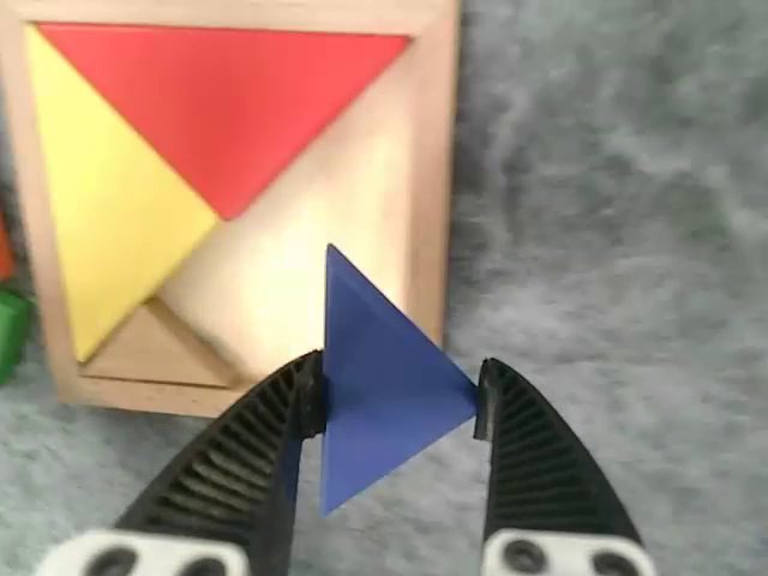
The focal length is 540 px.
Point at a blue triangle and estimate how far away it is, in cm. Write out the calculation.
Pixel: (399, 395)
Opposite edges: (326, 380), (471, 383)
Size in the image = sqrt((471 - 326)^2 + (383 - 380)^2) = 145 px
Actual size: about 3.1 cm
Depth = focal length * actual size / size in the image = 540 * 3.1 / 145 = 11.5 cm
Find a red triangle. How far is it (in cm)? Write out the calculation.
Pixel: (228, 102)
Opposite edges: (217, 210), (223, 30)
Size in the image = sqrt((223 - 217)^2 + (210 - 30)^2) = 180 px
Actual size: about 4.6 cm
Depth = focal length * actual size / size in the image = 540 * 4.6 / 180 = 13.8 cm
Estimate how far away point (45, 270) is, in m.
0.161
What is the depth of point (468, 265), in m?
0.156
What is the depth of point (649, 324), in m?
0.156
